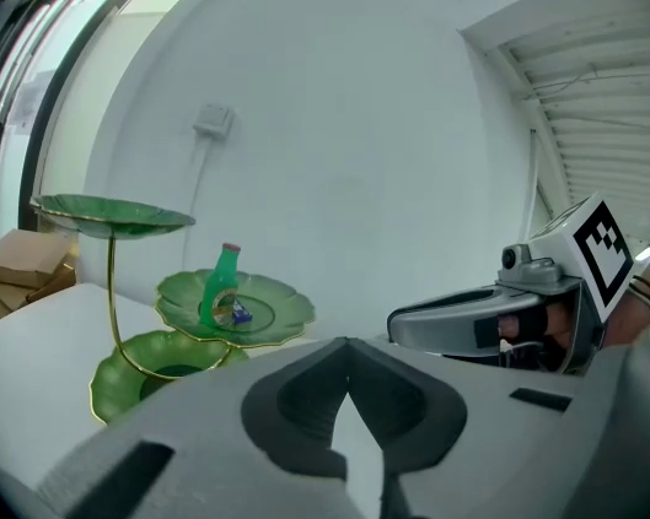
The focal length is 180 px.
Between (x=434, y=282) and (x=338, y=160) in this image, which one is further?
(x=434, y=282)

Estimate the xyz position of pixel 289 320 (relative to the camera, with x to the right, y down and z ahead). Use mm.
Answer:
(-47, 81, 240)

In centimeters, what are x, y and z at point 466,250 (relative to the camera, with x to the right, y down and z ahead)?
(71.1, -3.5, 78.2)

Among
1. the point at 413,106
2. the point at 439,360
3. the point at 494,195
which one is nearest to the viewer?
the point at 439,360

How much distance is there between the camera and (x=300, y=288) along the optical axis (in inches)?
22.61

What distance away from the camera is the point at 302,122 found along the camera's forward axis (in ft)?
1.479

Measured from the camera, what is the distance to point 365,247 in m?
0.604

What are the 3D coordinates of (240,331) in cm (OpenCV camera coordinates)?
(-9.6, 8.2, 19.7)

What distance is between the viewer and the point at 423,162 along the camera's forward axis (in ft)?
1.922

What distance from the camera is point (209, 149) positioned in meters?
0.406

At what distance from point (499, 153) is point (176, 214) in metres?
1.433

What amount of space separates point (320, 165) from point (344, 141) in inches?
4.36

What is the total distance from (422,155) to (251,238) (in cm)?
66.1

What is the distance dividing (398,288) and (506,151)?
3.834ft

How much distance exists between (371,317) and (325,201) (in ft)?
1.520

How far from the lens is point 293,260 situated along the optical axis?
547mm

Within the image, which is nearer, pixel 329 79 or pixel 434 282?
pixel 329 79

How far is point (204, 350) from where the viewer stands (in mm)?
298

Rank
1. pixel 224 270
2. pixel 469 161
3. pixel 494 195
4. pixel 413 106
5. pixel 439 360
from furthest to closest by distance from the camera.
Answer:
pixel 494 195 > pixel 469 161 > pixel 413 106 > pixel 224 270 > pixel 439 360

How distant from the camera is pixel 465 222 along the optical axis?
2.397ft

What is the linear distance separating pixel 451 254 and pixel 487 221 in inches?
14.23

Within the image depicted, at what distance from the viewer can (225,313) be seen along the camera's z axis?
19.3 centimetres

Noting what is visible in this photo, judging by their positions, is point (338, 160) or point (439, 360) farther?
point (338, 160)
